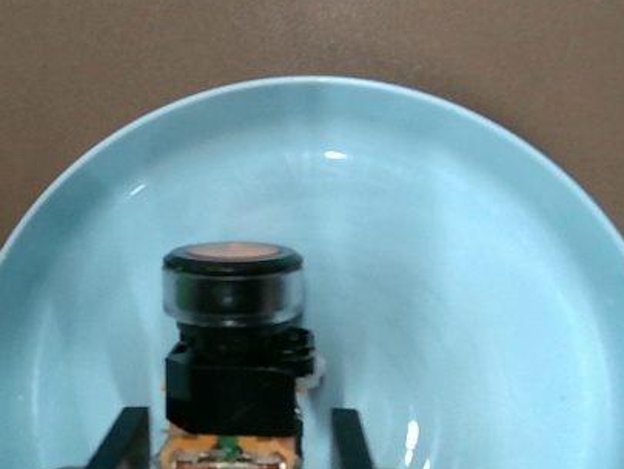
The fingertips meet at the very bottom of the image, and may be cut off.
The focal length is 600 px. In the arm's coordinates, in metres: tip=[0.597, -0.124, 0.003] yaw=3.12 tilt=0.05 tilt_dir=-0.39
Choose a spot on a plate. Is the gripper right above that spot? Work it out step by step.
Plate: pixel (484, 317)
Where the gripper would land: (238, 461)
Gap right in the image ≈ 0.067 m
Gap up in the image ≈ 0.039 m
Image right, in the arm's axes = (cos(yaw), sin(yaw)) = (cos(3.12), sin(3.12)) = (-1.000, 0.022)
Image up, in the arm's axes = (-sin(yaw), cos(yaw)) = (-0.022, -1.000)
Move = gap right × image right + gap up × image up = 0.067 × (-1.000, 0.022) + 0.039 × (-0.022, -1.000) = (-0.068, -0.038) m
Goal = tip + move = (0.597, -0.124) + (-0.068, -0.038) = (0.529, -0.162) m
Distance to move = √((-0.068)² + (-0.038)²) = 0.078 m
Lined up (within 0.02 m)? 0.078 ≥ 0.02, so no
